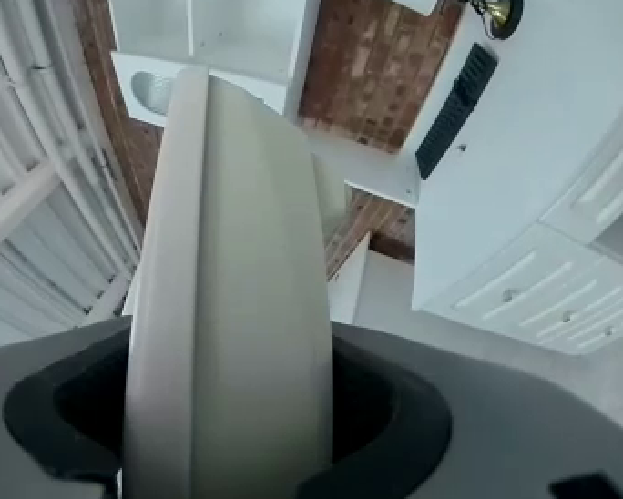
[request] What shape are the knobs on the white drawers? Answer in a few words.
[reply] Small and round
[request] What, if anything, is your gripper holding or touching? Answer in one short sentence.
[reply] The gripper is holding a smooth, pale object with a rounded far end.
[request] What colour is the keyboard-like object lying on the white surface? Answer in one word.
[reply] Black
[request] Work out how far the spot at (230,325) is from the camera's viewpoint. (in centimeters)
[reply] 6.8 cm
